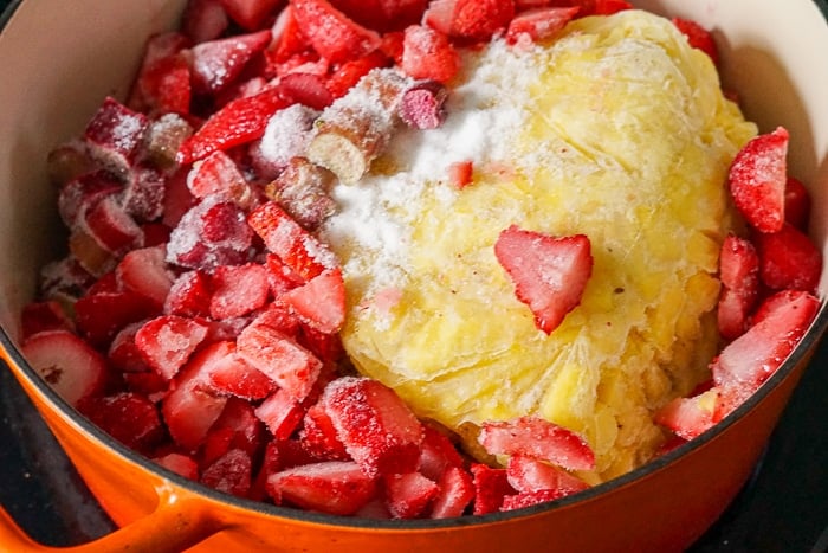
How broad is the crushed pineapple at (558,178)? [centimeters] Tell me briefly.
The physical width of the crushed pineapple at (558,178) comes out to 11.4 cm.
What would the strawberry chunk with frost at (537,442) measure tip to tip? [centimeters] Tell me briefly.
Measured end to end, the strawberry chunk with frost at (537,442) is approximately 3.2 cm.
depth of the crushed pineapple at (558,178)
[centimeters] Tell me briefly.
Seen from the camera, the crushed pineapple at (558,178) lies at a depth of 47.1 cm.
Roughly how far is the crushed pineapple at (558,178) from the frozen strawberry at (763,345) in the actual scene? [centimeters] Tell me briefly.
Between the crushed pineapple at (558,178) and the frozen strawberry at (763,345), the distance is 7.8 cm.
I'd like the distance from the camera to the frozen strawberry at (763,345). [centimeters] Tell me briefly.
The camera sees the frozen strawberry at (763,345) at a depth of 45.3 cm.
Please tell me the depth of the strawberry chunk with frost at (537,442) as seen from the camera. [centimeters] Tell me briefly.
Along the camera's viewing axis, the strawberry chunk with frost at (537,442) is 43.6 cm out.
